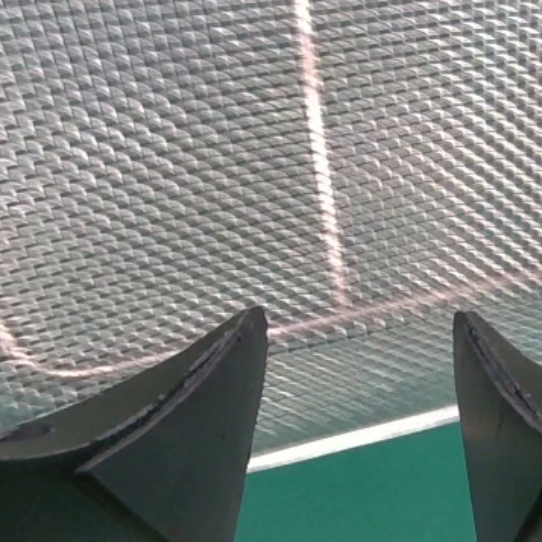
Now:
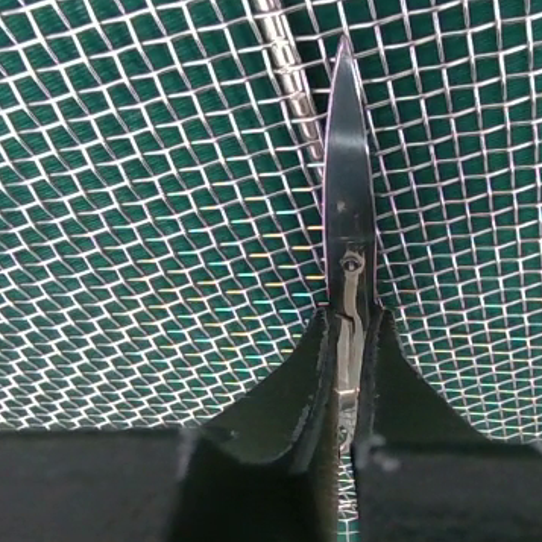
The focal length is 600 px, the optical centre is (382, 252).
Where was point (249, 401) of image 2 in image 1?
on the gripper
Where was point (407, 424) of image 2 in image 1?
on the gripper
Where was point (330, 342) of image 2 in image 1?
on the gripper
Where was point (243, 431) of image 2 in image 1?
on the gripper
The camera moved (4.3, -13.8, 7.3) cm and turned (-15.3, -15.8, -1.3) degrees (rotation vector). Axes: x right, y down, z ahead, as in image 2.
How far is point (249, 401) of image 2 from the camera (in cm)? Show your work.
In image 1: it moves with the camera, so can't triangulate
Depth by eye ≈ 8.8 cm
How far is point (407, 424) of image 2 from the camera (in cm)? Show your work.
In image 1: it moves with the camera, so can't triangulate
Depth by eye ≈ 7.8 cm
